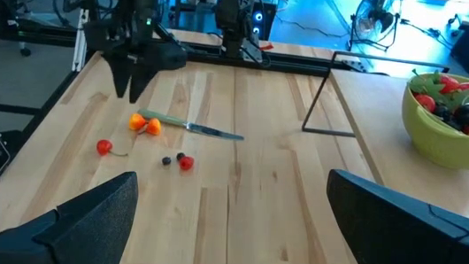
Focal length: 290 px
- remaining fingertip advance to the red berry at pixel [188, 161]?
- 35.0 centimetres
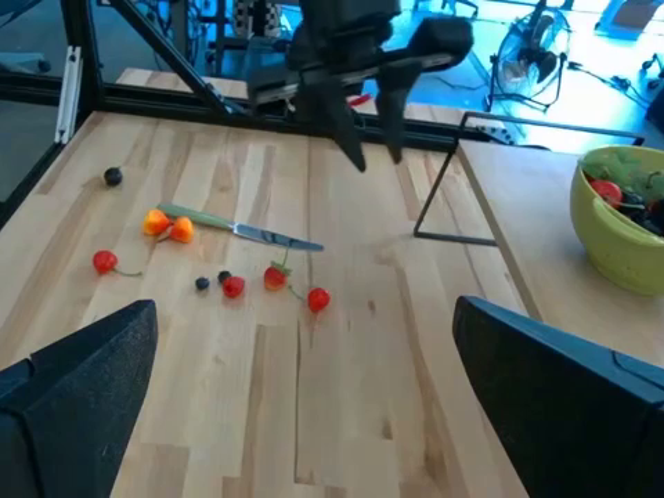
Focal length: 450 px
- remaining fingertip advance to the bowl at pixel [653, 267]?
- 18.1 centimetres
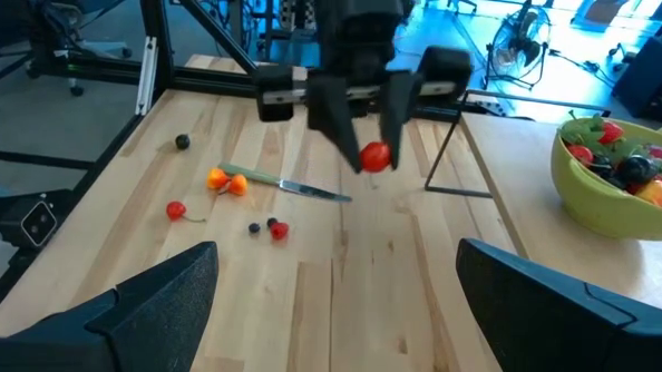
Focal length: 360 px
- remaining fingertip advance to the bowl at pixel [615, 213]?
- 18.1 centimetres
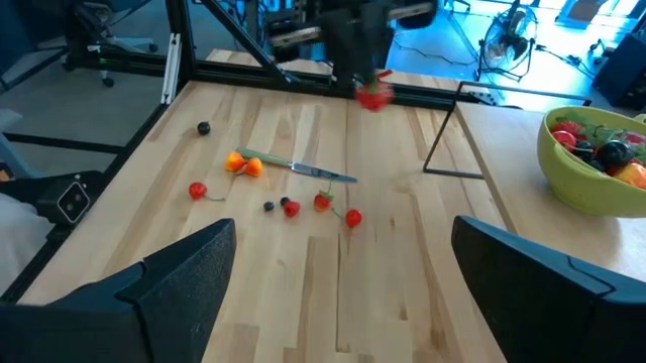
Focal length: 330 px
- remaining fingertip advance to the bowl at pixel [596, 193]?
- 18.1 centimetres
